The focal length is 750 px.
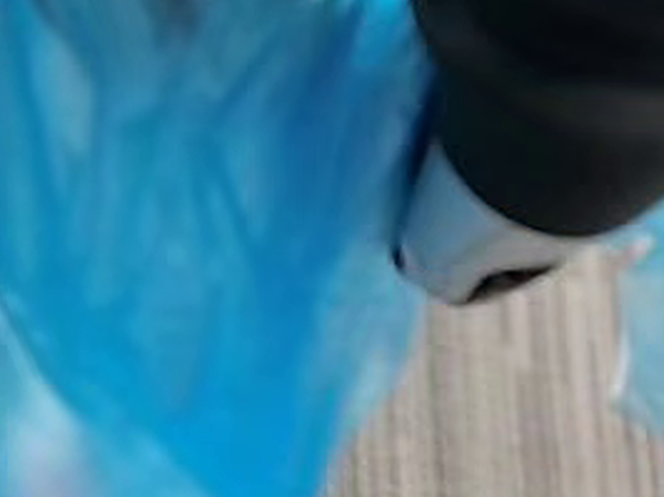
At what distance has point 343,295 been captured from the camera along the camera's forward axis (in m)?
0.118

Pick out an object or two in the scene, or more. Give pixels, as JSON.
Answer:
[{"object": "blue bag", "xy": [163, 308]}]

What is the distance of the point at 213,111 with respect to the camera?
102mm

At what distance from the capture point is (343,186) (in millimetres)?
108

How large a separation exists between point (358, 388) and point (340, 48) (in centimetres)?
6.0

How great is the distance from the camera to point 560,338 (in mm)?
931

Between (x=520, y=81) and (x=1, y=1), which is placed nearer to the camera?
(x=520, y=81)

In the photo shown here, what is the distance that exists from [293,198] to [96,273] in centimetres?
3.1

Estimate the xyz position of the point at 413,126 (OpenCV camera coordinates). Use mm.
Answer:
(11, -17, 103)

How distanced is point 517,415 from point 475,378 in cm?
8.3

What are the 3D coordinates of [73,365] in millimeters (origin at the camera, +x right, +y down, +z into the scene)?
(-39, 18, 117)

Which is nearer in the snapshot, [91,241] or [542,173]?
[542,173]

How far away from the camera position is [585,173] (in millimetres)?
69

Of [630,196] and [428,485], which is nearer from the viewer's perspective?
[630,196]

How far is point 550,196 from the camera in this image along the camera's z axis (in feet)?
0.254

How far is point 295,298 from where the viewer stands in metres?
0.113

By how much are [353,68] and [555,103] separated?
0.045m

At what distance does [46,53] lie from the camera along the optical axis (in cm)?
9.9
